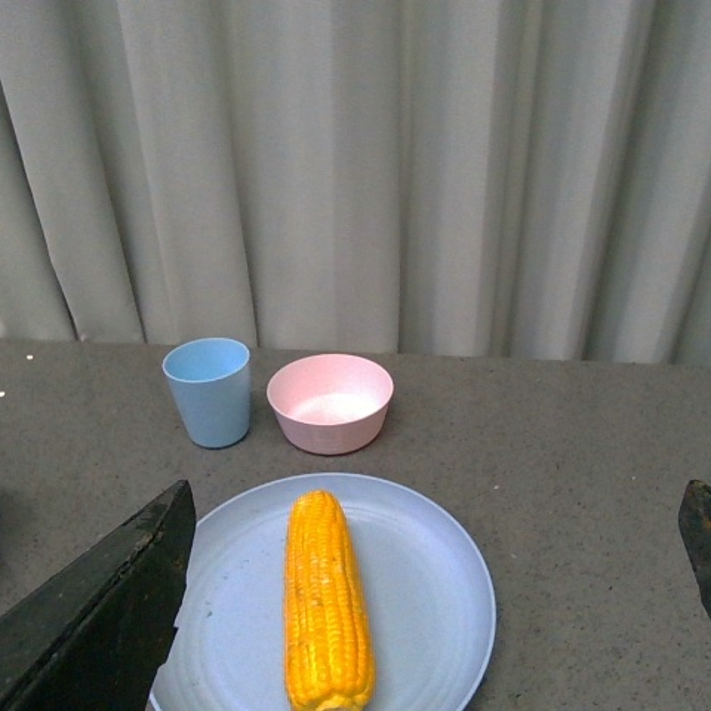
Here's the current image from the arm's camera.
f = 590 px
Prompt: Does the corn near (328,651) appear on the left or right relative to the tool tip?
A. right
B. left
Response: B.

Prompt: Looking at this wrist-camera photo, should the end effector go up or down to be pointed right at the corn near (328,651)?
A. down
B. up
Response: A.

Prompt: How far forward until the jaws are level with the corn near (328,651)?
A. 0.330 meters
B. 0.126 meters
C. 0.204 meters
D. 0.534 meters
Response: B.

